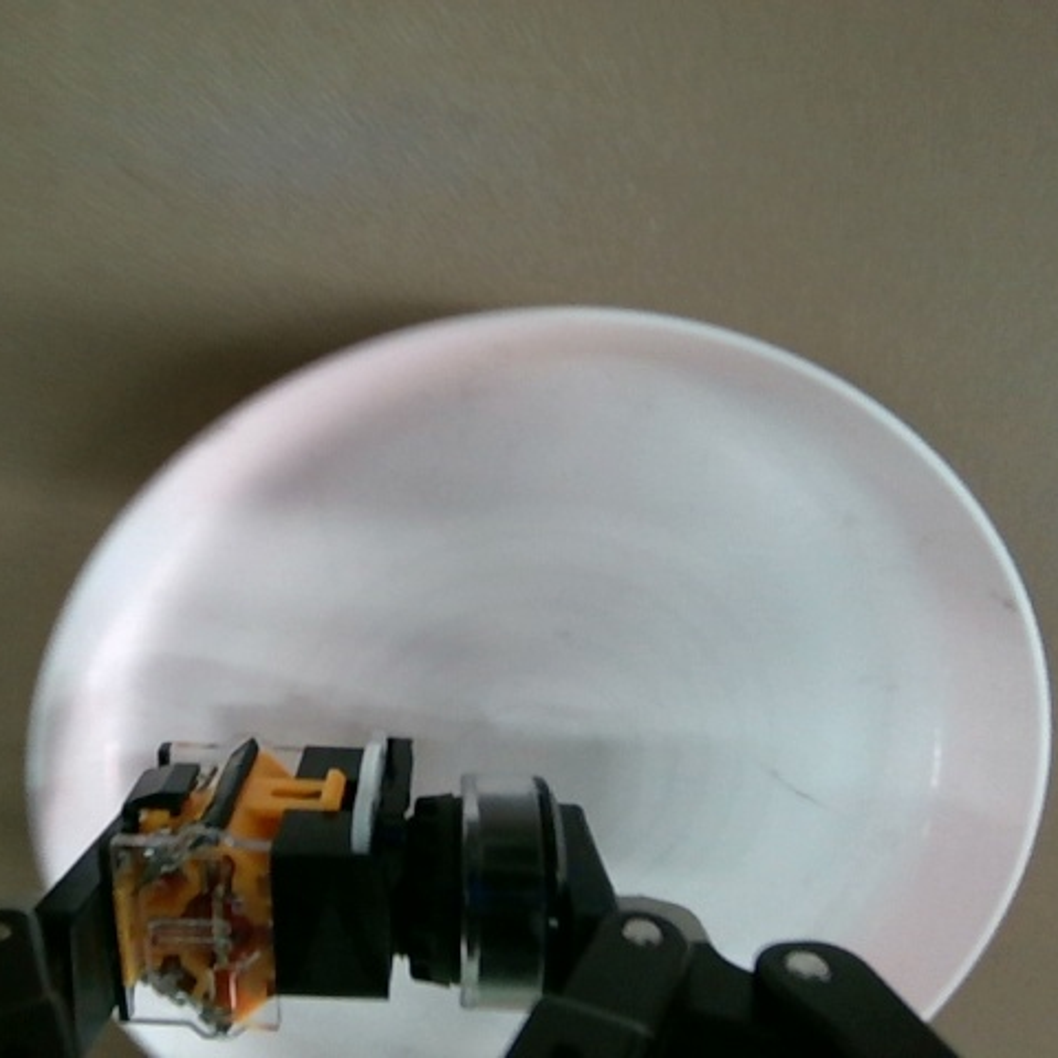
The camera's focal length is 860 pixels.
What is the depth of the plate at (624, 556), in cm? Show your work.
Real size ~ 17.8 cm
Edges: (93, 556), (1047, 704)
Apparent size = sqrt((1047 - 93)**2 + (704 - 556)**2) = 965 px
Distance from the camera = focal length * real size / apparent size = 860 * 17.8 / 965 = 15.9 cm
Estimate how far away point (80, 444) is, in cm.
15.1
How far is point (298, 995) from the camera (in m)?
0.12
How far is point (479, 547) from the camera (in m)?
0.15
